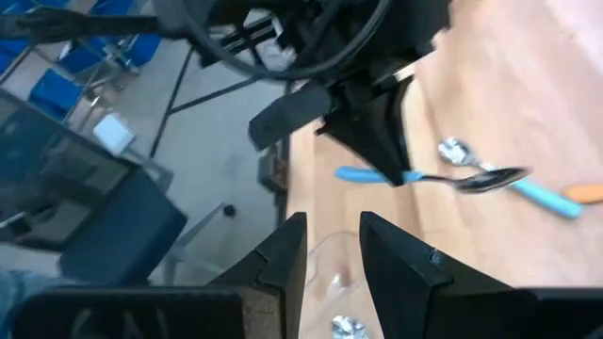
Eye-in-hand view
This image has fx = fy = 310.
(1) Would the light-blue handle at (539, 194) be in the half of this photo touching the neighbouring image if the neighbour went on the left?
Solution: no
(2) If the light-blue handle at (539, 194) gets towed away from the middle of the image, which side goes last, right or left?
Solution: left
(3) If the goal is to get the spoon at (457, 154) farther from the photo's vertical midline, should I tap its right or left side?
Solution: left
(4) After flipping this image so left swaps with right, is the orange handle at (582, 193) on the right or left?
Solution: left
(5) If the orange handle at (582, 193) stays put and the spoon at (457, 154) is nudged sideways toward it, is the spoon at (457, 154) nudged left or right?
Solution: right
